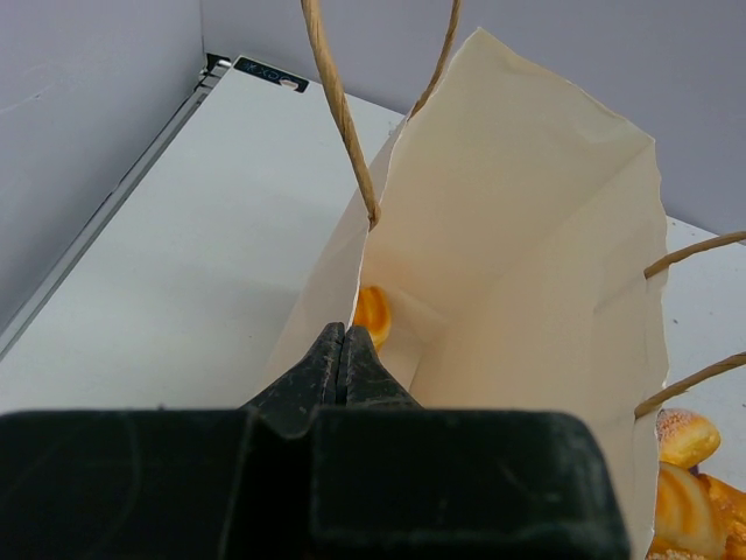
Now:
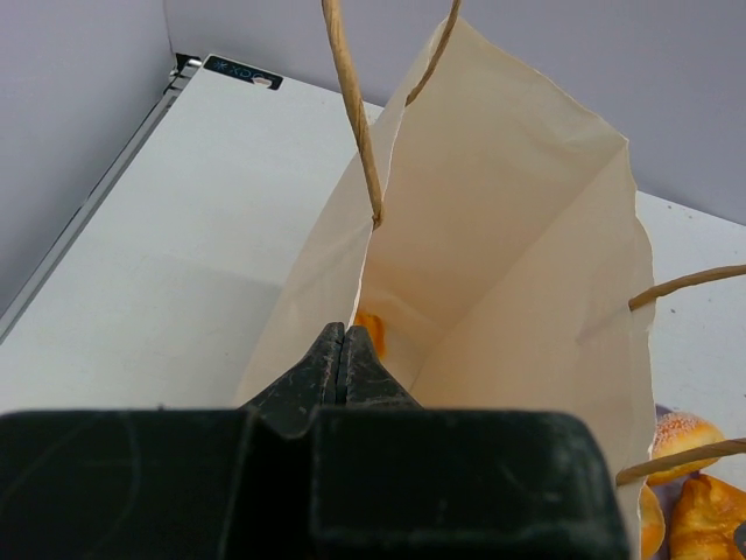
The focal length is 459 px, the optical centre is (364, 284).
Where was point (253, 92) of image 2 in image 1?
[280, 94]
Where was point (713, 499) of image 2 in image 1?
[713, 497]
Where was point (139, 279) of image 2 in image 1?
[168, 262]
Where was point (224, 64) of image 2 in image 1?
[253, 66]
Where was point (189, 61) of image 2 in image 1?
[219, 61]
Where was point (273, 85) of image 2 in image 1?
[299, 88]
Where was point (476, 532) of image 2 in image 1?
on the gripper
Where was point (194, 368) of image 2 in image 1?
[219, 348]
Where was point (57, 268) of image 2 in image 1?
[91, 248]
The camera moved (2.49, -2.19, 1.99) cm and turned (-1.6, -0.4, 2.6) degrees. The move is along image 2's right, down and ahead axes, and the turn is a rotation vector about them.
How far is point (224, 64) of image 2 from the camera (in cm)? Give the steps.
Same point in image 1: (253, 66)
Lens distortion: small
Without the rotation = (253, 66) rotated by (1.6, 0.4, -2.6) degrees = (245, 56)
Disparity in x = 245 - 224 = 21 px
Pixels from centre = 245 - 364 = -119 px
Depth = (focal length * move right - pixels from centre * move ahead) / disparity = (459 * 2.49 - (-119) * 1.99) / 21 = (1142.91 - (-236.81)) / 21 = 1379.72 / 21 = 65.7 cm
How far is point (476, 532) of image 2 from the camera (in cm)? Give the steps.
Same point in image 1: it moves with the camera, so can't triangulate
Depth by eye ≈ 3.0 cm
